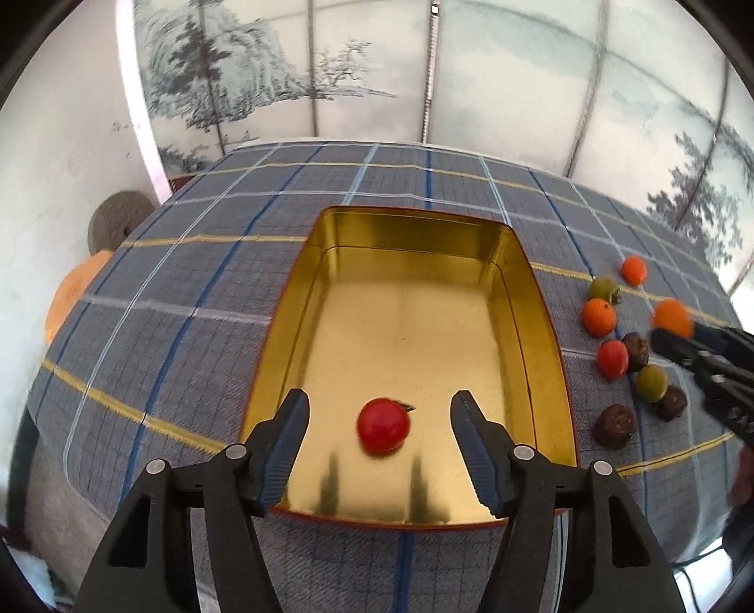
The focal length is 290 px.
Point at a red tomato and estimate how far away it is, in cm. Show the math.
Location: (383, 424)
Edges: (357, 433), (408, 416)
Size in pixels = √((408 − 357)² + (433 − 416)²) = 54 px
Physical size ≈ 3.0 cm
Distance from the camera = focal length × physical size ÷ size in pixels = 290 × 3.0 ÷ 54 = 16.1 cm
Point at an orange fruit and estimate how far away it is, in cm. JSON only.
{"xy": [598, 316], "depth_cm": 20.8}
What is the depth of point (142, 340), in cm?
20.7
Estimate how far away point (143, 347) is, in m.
0.20
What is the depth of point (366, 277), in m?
0.26
